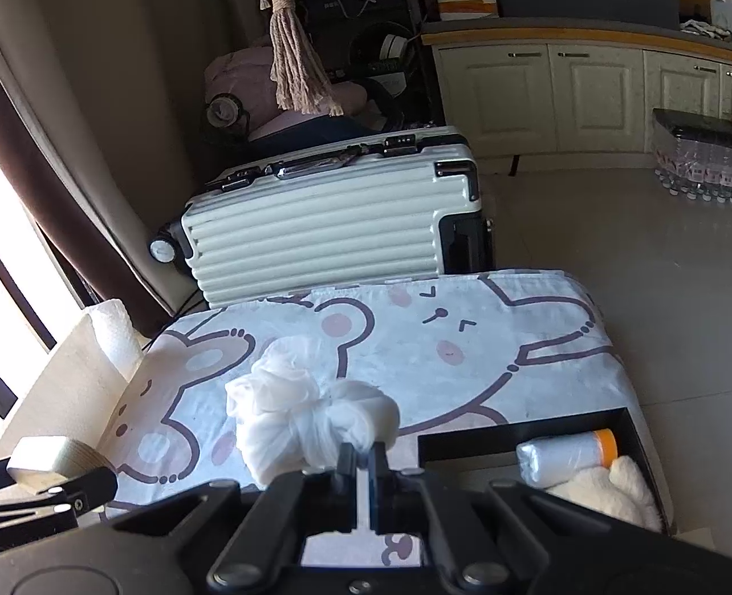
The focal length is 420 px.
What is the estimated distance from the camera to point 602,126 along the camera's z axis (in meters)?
1.203

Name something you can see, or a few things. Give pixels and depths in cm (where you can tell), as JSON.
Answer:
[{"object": "orange cap", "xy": [606, 448], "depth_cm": 30.9}, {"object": "black box", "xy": [519, 436], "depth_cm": 34.7}, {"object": "white mesh bath puff", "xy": [305, 422]}]

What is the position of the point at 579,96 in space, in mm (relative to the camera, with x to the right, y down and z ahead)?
(690, -682, 1158)

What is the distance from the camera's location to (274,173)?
0.657 m

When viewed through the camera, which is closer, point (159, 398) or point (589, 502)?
point (589, 502)

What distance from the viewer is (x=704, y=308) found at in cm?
69.6

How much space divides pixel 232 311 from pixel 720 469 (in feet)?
2.754

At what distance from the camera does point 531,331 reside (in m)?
0.517

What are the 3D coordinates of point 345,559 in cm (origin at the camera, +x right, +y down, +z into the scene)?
(-1.9, 23.7, 33.4)

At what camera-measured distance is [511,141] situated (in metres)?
1.301

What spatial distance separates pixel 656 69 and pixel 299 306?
1.397 meters

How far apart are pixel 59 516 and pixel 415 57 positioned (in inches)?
52.16

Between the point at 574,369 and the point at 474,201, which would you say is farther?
the point at 474,201

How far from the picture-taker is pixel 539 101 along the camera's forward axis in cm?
119.8

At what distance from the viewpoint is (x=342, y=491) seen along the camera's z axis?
94 millimetres

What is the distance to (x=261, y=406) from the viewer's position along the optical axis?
15.1cm

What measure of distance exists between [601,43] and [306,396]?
145.8 centimetres

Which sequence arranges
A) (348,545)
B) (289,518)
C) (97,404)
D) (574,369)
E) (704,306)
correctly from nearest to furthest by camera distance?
(289,518) → (348,545) → (574,369) → (97,404) → (704,306)
